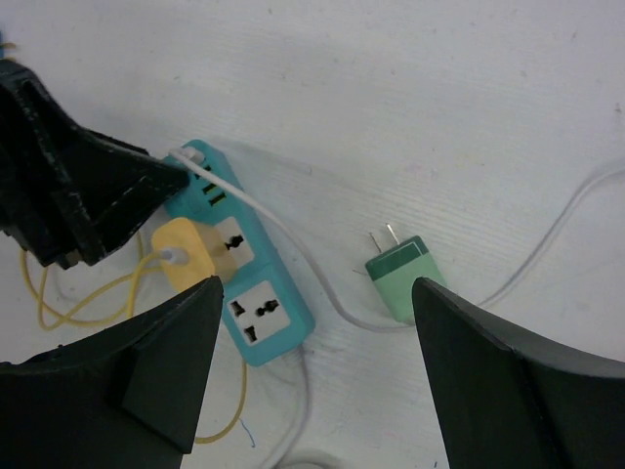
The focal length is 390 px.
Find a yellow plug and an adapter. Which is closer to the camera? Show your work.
Yellow plug: pixel (209, 259), depth ≈ 21.7 cm
Adapter: pixel (394, 271), depth ≈ 24.5 cm
Comparison: 21.7 < 24.5
Answer: yellow plug
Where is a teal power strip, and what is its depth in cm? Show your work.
Location: (268, 318)
Endpoints: (189, 176), (286, 351)
Apparent size = √((286 − 189)² + (351 − 176)²) = 200 px
True size ≈ 13.5 cm
Depth = focal length × true size / apparent size = 390 × 13.5 / 200 = 26.3 cm
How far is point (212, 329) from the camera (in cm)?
13.5
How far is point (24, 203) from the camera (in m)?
0.17
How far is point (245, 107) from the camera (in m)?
0.29
